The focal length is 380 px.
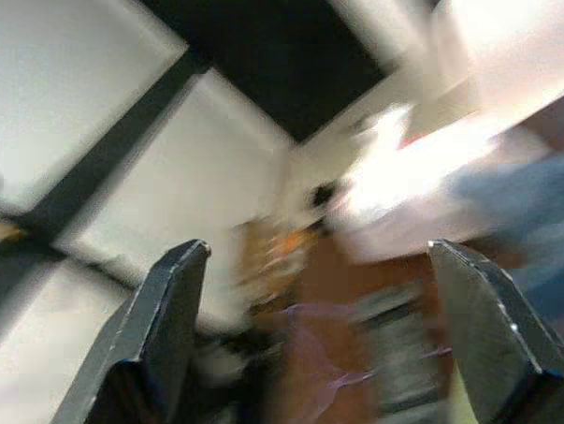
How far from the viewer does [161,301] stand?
7.8cm

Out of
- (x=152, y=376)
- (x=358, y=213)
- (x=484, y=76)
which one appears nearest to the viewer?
(x=152, y=376)

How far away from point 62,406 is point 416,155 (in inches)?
19.56

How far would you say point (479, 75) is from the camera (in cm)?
92.6

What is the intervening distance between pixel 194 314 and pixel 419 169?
43.3cm

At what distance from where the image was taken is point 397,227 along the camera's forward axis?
493mm

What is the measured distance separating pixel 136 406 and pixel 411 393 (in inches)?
15.84

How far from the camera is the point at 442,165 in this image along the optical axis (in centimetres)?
45.8

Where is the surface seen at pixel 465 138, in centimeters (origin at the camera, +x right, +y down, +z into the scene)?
(22.7, -9.2, 46.3)

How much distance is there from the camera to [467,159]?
0.45 meters

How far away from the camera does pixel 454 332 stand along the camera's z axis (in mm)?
96

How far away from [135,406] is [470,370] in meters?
0.07

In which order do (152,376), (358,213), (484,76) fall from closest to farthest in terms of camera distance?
(152,376) < (358,213) < (484,76)

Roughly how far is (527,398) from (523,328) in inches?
0.48

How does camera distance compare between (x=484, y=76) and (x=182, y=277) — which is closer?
(x=182, y=277)

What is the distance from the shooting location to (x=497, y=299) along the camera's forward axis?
0.08 m

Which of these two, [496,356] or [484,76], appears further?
[484,76]

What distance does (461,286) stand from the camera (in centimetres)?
9.2

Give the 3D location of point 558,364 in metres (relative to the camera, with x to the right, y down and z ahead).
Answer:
(0.048, 0.026, 0.064)

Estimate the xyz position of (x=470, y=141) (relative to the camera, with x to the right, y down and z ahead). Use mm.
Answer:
(229, -85, 455)

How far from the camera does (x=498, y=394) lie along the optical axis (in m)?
0.08

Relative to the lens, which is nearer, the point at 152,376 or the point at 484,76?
the point at 152,376

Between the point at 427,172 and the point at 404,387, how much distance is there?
249 mm
